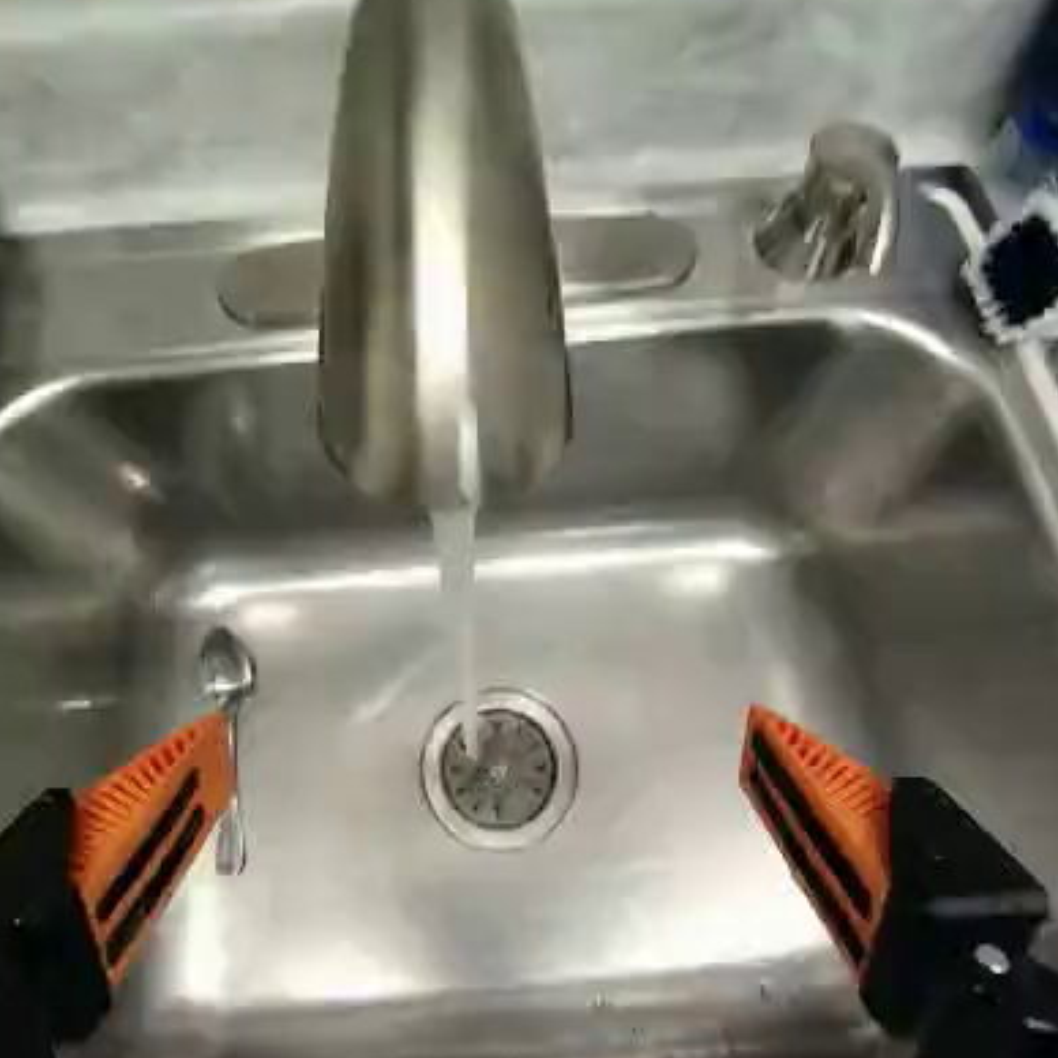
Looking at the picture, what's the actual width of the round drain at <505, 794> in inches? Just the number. 4.3
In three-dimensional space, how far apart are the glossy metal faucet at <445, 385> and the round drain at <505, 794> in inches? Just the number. 16.2
